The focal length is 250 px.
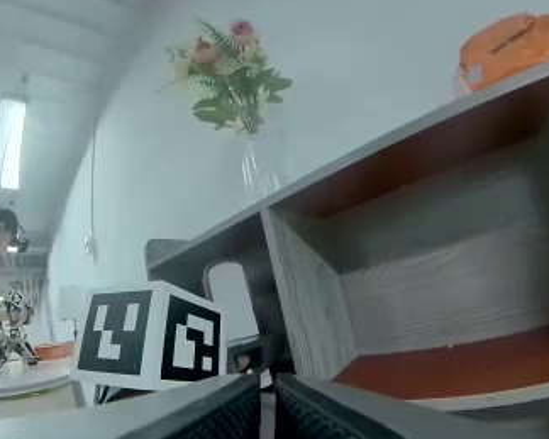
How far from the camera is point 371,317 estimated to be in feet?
1.03

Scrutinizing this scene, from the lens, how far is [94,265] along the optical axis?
123.0 cm

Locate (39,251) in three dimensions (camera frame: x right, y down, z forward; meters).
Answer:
(-3.231, 0.362, 2.755)

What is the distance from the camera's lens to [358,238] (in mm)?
338

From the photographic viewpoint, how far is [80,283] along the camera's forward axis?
1448mm

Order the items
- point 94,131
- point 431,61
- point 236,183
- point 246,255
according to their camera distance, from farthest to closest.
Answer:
point 94,131, point 236,183, point 246,255, point 431,61

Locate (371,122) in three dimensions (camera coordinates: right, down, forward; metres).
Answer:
(0.139, -0.140, 0.350)

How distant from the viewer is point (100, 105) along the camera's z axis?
1493 mm

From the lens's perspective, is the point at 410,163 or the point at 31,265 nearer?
the point at 410,163

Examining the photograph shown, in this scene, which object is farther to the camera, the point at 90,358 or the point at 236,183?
the point at 236,183

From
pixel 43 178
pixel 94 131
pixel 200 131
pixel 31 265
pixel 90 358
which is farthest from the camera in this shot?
pixel 31 265

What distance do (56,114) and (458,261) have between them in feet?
8.96

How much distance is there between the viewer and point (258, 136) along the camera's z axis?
376 millimetres

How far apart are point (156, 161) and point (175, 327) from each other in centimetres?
77.0

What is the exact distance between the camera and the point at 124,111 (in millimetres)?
1108

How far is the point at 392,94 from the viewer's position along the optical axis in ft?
1.10

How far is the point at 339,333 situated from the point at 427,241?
0.514 feet

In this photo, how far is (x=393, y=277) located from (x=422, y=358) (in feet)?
0.34

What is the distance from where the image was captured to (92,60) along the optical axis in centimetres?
148.7

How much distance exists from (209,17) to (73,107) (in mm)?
1860

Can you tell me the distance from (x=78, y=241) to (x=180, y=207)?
1.45 metres

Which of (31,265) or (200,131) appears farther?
(31,265)

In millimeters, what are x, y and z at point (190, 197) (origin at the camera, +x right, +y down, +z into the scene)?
(-213, -58, 634)
